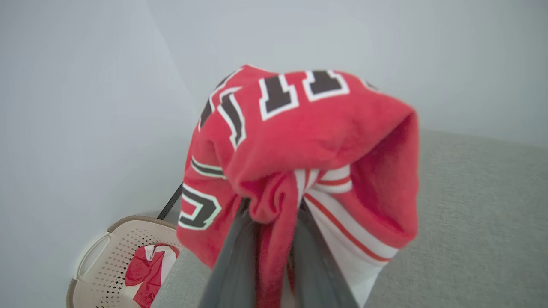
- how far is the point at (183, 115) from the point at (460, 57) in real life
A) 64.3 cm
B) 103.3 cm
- A)
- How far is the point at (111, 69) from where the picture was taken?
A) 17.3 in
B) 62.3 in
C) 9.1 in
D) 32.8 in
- A)
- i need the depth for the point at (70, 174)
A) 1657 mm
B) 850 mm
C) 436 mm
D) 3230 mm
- C)
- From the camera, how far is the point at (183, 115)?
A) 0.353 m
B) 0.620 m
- B)
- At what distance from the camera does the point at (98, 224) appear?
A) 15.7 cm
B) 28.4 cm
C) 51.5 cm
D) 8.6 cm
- C)
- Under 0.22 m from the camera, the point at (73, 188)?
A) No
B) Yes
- A)
